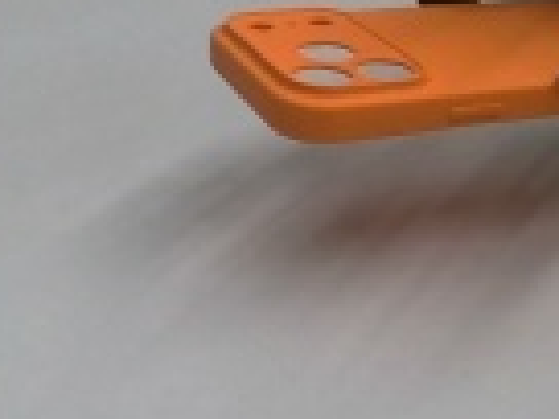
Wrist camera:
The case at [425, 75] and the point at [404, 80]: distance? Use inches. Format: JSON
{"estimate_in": 0.3}

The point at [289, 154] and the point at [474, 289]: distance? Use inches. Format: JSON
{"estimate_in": 4.1}

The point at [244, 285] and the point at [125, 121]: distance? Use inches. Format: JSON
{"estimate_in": 4.8}

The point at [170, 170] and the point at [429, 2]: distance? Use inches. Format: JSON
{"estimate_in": 4.5}

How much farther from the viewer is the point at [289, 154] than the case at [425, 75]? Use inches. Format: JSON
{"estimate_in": 4.3}

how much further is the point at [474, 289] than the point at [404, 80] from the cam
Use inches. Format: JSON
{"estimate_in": 1.7}

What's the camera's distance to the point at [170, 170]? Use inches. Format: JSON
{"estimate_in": 13.6}

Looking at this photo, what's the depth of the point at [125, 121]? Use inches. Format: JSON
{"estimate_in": 14.9}

